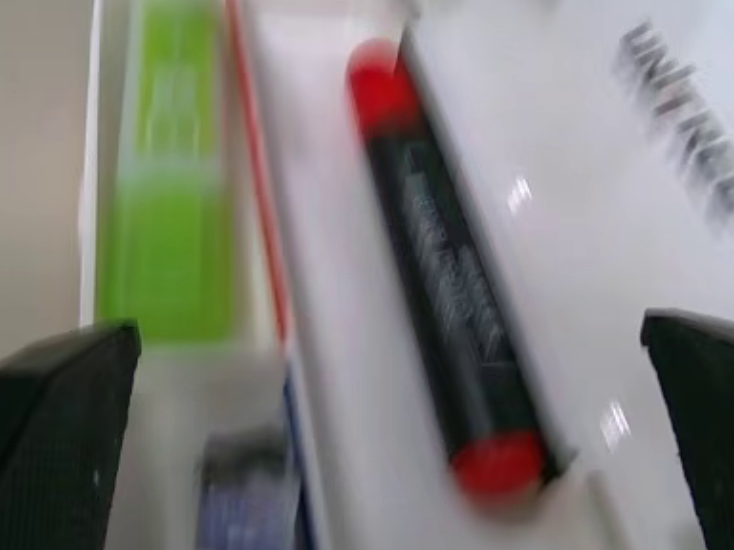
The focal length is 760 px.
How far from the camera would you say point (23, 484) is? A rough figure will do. 0.06 m.
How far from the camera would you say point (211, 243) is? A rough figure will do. 0.16 m.
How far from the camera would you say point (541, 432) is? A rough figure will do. 0.15 m.
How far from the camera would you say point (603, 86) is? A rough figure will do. 0.17 m.
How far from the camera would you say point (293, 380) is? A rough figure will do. 0.15 m.
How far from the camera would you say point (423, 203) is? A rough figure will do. 0.18 m.
